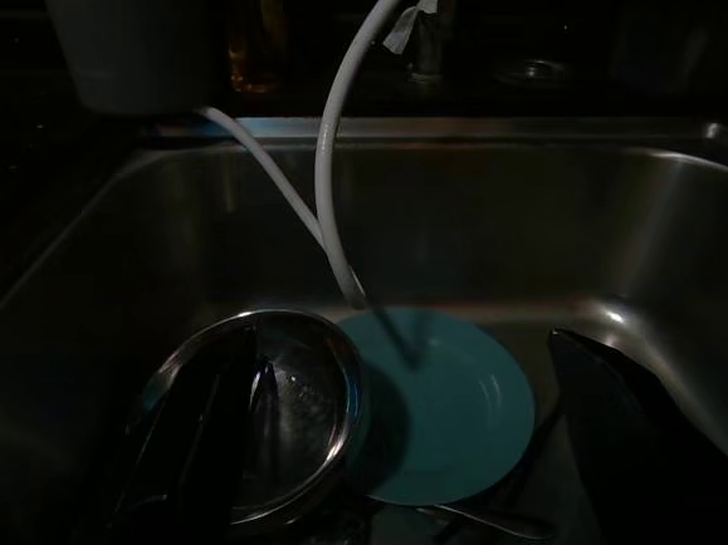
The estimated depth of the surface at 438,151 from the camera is 455 millimetres.
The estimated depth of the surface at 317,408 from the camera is 394 millimetres.
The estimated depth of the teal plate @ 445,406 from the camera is 476 millimetres.
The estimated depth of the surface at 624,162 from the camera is 458 millimetres.
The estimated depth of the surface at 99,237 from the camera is 363 millimetres.
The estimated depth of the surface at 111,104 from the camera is 403 millimetres.
